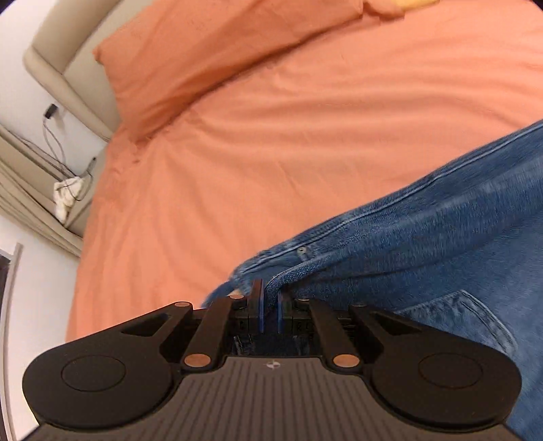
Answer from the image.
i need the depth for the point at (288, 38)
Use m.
roughly 0.392 m
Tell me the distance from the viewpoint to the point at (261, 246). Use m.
roughly 0.223 m
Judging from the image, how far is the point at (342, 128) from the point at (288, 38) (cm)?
roughly 31.1 cm
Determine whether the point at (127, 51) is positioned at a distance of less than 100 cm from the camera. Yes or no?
yes
